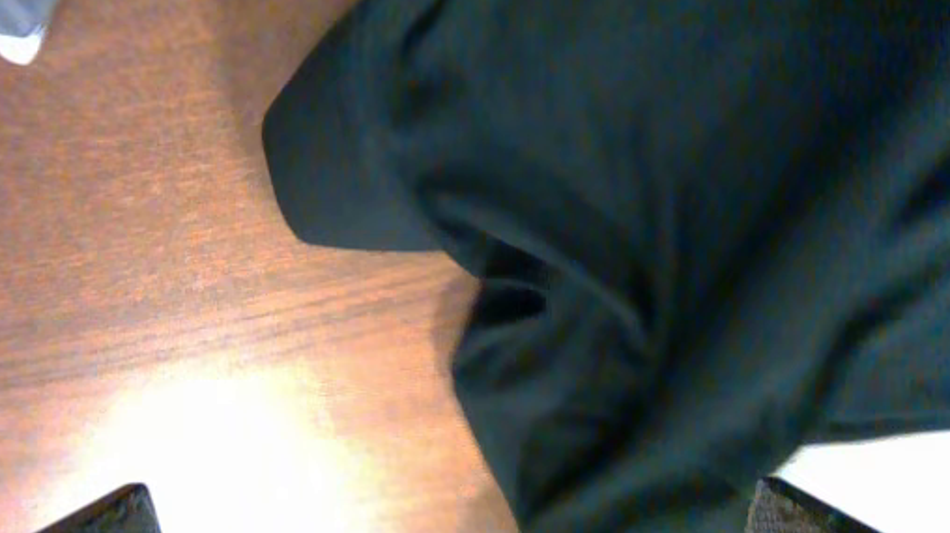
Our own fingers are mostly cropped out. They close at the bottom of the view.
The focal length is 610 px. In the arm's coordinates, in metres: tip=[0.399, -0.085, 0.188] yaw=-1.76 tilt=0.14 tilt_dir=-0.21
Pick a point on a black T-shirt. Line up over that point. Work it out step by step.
Black T-shirt: at (720, 150)
Going straight down, the gripper lands at: (455, 239)
Error right in the image ≈ 0.119 m
Error up in the image ≈ 0.042 m
Image right, in the arm's axes = (cos(yaw), sin(yaw)) = (cos(-1.76), sin(-1.76)) = (-0.188, -0.982)
Image up, in the arm's axes = (-sin(yaw), cos(yaw)) = (0.982, -0.188)
Move = error right × image right + error up × image up = 0.119 × (-0.188, -0.982) + 0.042 × (0.982, -0.188) = (0.019, -0.125) m
Goal = tip + move = (0.399, -0.085) + (0.019, -0.125) = (0.418, -0.210) m
Length of the move = √(0.019² + (-0.125)²) = 0.126 m
Lined up already (within 0.02 m)? 0.126 ≥ 0.02, so no
